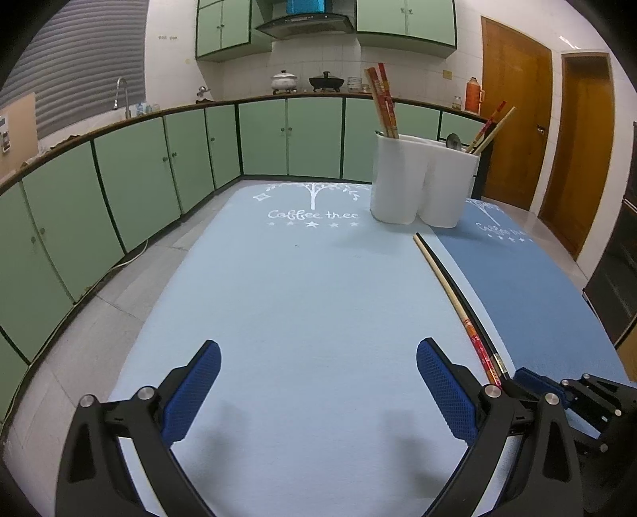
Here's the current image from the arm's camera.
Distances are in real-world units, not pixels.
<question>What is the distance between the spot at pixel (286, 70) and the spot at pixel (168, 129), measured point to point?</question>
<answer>I'd say 147.5 centimeters.</answer>
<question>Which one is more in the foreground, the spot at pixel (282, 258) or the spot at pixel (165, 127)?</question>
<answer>Pretty sure it's the spot at pixel (282, 258).</answer>
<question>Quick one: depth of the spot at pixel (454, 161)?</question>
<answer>26.9 centimeters or so.</answer>
